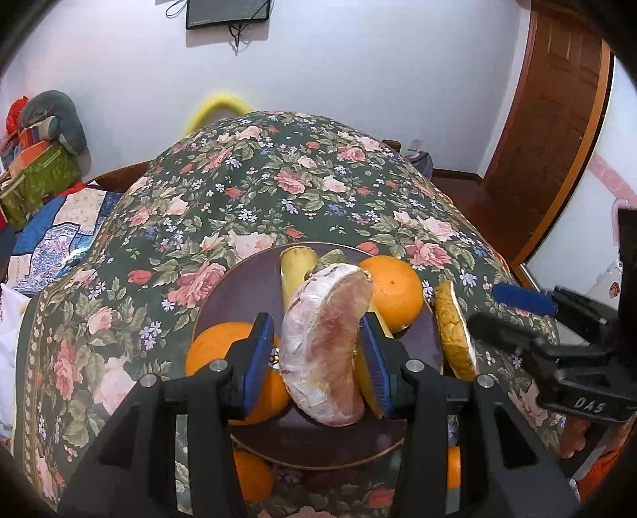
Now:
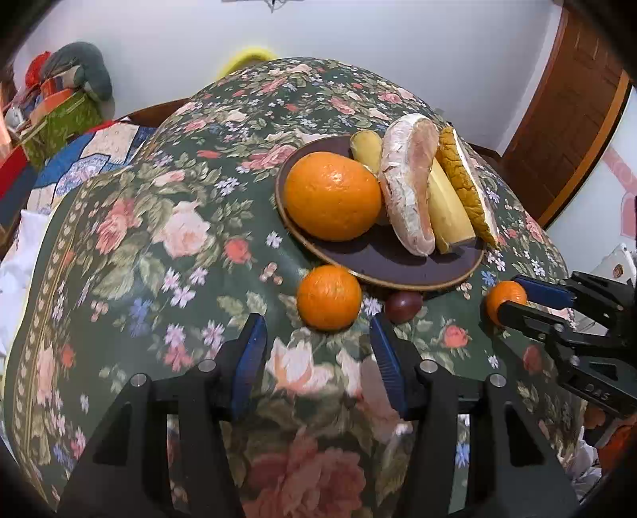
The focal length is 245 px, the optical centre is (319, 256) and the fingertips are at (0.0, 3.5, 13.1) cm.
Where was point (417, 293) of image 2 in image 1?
[338, 468]
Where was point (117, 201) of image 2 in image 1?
[62, 341]
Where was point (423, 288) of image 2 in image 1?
[345, 466]
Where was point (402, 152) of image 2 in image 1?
[302, 351]
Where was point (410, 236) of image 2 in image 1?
[324, 422]
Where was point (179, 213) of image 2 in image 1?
[110, 371]
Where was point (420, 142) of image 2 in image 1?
[336, 318]
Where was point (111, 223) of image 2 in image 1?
[62, 366]
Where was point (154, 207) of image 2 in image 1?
[90, 362]
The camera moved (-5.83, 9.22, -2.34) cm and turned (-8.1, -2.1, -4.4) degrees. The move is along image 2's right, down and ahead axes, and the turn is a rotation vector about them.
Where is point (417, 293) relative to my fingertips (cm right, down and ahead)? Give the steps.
In image 1: (338, 468)
Lens distortion: too large to triangulate
Estimated depth ≈ 14.8 cm
Right of the camera ≈ 6.4 cm
Down from the camera ≈ 2.3 cm
Offset = (right, down, depth) - fingertips = (6.4, 2.3, 14.8) - (0.0, 3.5, 13.1) = (6.4, -1.2, 1.7) cm
Is that point where the fingertips would close? no
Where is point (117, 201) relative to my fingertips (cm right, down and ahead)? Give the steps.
In image 1: (62, 341)
Lens distortion: too large to triangulate
Estimated depth ≈ 15.9 cm
Right of the camera ≈ -18.0 cm
Down from the camera ≈ -5.0 cm
Offset = (right, down, depth) - fingertips = (-18.0, -5.0, 15.9) - (0.0, 3.5, 13.1) = (-18.0, -8.5, 2.8) cm
Is that point where the fingertips would close? no
